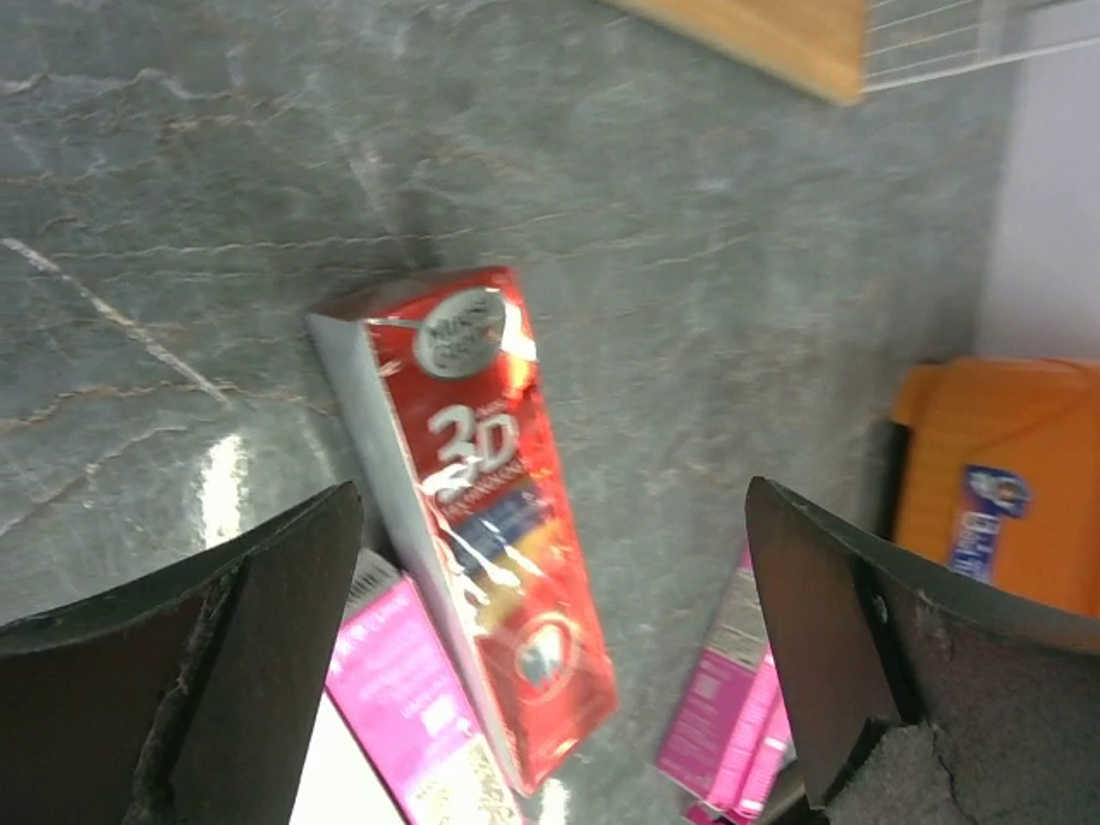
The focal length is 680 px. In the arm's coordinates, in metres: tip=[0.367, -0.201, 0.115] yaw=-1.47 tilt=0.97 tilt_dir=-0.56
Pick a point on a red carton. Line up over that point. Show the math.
Red carton: at (430, 360)
Going straight down, the gripper lands at: (391, 447)
Offset right in the picture ≈ 0.013 m
Offset up in the picture ≈ 0.026 m
Picture right, in the arm's axes = (cos(yaw), sin(yaw)) = (cos(-1.47), sin(-1.47)) = (0.101, -0.995)
Picture up, in the arm's axes = (-sin(yaw), cos(yaw)) = (0.995, 0.101)
Move = offset right × picture right + offset up × picture up = 0.013 × (0.101, -0.995) + 0.026 × (0.995, 0.101) = (0.027, -0.010) m
New position = tip + move = (0.367, -0.201) + (0.027, -0.010) = (0.394, -0.211) m
Length of the move = √(0.027² + (-0.010)²) = 0.029 m
Already lined up (within 0.02 m)? 0.029 ≥ 0.02, so no
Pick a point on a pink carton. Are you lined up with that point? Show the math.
Pink carton: at (391, 683)
Going straight down, the gripper lands at: (391, 447)
Offset right in the picture ≈ -0.002 m
Offset up in the picture ≈ -0.079 m
Picture right, in the arm's axes = (cos(yaw), sin(yaw)) = (cos(-1.47), sin(-1.47)) = (0.101, -0.995)
Picture up, in the arm's axes = (-sin(yaw), cos(yaw)) = (0.995, 0.101)
Move = offset right × picture right + offset up × picture up = -0.002 × (0.101, -0.995) + (-0.079) × (0.995, 0.101) = (-0.079, -0.006) m
New position = tip + move = (0.367, -0.201) + (-0.079, -0.006) = (0.288, -0.207) m
Length of the move = √((-0.079)² + (-0.006)²) = 0.079 m
Lined up (within 0.02 m)? 0.079 ≥ 0.02, so no
